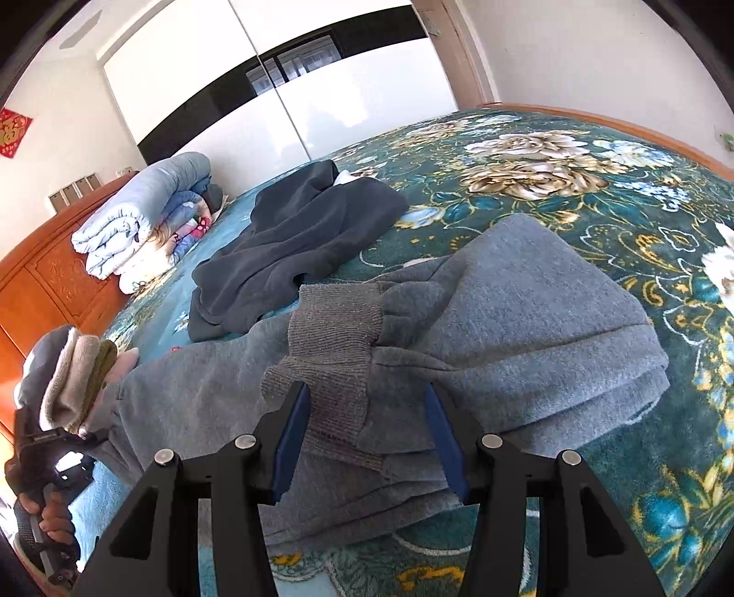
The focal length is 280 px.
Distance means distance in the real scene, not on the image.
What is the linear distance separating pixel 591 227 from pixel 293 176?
1.516 feet

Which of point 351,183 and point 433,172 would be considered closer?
point 351,183

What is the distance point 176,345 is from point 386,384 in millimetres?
435

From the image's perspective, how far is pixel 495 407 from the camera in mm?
105

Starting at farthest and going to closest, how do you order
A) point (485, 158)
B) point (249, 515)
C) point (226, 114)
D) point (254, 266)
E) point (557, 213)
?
point (226, 114)
point (485, 158)
point (254, 266)
point (557, 213)
point (249, 515)

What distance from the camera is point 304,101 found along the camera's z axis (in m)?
1.319

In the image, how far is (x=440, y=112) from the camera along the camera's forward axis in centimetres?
141.5

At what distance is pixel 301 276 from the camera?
32.2 cm

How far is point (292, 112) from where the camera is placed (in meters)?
1.356

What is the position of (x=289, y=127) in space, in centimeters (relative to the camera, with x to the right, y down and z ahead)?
(-47.7, -116.5, 141.3)

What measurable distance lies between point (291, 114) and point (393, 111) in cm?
62.9

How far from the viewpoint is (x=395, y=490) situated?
11.2cm

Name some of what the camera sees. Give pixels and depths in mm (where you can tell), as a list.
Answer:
- teal floral blanket (574, 193): 263 mm
- grey sweater (528, 322)
- wooden headboard (41, 285)

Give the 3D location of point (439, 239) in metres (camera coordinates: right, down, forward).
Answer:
(0.078, -0.083, 0.292)

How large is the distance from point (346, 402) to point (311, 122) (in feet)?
5.921

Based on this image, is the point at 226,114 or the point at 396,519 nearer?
the point at 396,519

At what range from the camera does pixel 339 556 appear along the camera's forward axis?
11.4 cm

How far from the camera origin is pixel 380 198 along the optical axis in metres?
0.381
